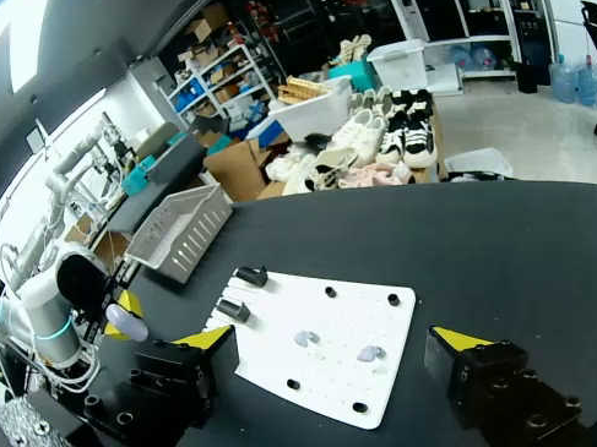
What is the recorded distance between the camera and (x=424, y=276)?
0.876ft

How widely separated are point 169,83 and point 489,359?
5.69 metres

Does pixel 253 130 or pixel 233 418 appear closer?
pixel 233 418

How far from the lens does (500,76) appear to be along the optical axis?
1.96 metres

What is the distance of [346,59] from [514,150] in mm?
1249

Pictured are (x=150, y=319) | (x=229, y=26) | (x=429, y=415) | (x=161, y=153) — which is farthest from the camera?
(x=161, y=153)

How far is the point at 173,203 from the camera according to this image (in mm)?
783

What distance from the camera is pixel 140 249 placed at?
70.7 cm

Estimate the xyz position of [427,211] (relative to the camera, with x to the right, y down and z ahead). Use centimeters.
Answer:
(17.9, -1.9, 33.0)

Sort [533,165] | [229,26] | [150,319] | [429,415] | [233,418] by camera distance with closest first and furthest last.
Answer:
1. [429,415]
2. [233,418]
3. [150,319]
4. [533,165]
5. [229,26]

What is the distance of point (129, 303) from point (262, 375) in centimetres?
18.2

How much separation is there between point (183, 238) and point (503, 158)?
169.1 centimetres

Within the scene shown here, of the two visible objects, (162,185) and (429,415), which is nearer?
(429,415)

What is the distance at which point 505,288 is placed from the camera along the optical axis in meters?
0.20

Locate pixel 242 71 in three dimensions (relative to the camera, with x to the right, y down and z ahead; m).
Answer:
(-0.852, -2.127, 3.136)

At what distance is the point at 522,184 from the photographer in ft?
0.88

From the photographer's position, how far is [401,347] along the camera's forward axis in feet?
0.72

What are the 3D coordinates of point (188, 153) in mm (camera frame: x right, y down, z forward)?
(-678, -424, 1436)

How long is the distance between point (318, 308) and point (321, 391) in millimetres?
104

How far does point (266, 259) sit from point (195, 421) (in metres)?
0.38

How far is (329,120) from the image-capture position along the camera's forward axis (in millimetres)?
1188

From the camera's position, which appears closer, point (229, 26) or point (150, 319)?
point (150, 319)

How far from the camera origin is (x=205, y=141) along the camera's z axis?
3.49 metres
